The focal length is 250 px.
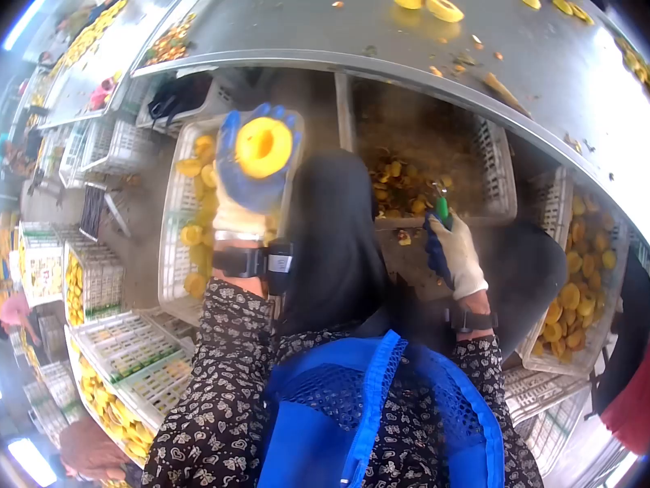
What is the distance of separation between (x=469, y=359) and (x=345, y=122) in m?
0.469

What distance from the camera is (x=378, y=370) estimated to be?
0.645 ft

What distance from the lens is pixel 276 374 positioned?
280 mm

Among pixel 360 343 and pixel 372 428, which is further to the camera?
pixel 360 343

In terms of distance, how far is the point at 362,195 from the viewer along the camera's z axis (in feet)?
1.082

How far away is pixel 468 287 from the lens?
0.287 metres

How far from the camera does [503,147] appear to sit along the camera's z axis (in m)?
0.396

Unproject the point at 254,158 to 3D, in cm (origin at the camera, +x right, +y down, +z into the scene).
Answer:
(-8.3, -10.2, 27.4)

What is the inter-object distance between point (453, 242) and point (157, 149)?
1163 mm

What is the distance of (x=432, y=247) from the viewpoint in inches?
13.39

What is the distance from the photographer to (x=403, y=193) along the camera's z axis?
59.6cm

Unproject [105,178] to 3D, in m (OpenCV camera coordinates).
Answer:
(-1.284, -0.403, 1.002)

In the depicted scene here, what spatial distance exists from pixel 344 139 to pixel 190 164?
426 mm

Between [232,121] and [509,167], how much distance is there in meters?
0.505

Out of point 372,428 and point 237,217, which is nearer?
point 372,428

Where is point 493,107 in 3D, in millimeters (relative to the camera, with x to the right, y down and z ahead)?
(227, -185, 241)

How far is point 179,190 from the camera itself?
586mm

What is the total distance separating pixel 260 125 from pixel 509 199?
46.7 cm

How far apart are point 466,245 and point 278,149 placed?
0.272m

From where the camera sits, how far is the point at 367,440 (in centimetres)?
12.0
